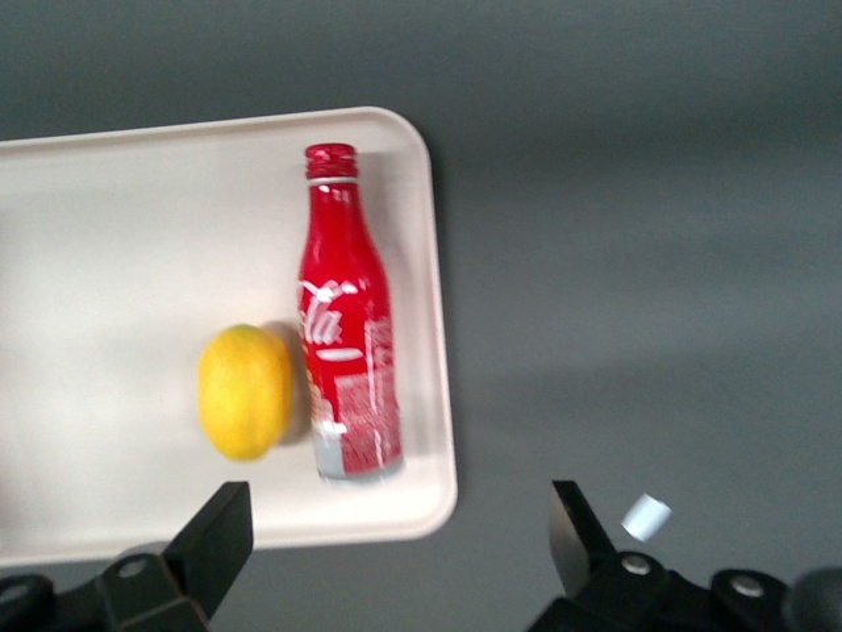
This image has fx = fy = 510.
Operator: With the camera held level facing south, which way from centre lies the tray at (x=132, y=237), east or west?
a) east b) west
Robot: a
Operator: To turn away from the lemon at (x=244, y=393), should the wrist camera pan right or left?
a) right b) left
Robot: a
